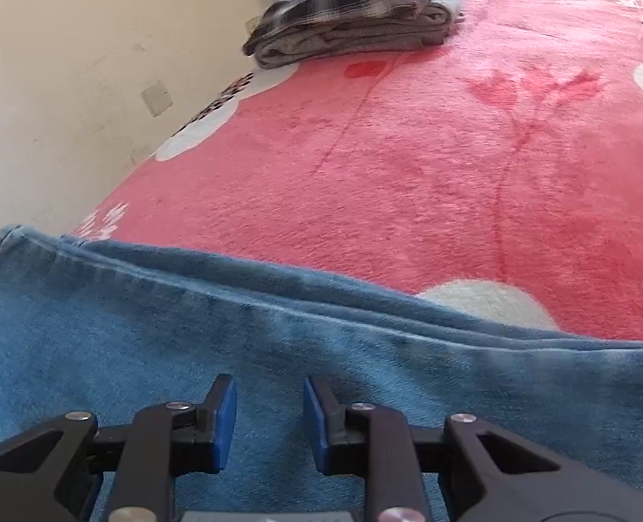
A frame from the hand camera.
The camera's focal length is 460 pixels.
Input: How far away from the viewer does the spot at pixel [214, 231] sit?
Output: 290 millimetres
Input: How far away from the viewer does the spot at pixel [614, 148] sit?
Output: 243 millimetres
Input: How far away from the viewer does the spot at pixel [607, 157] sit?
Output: 238 millimetres
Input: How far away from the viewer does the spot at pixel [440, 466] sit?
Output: 88 millimetres
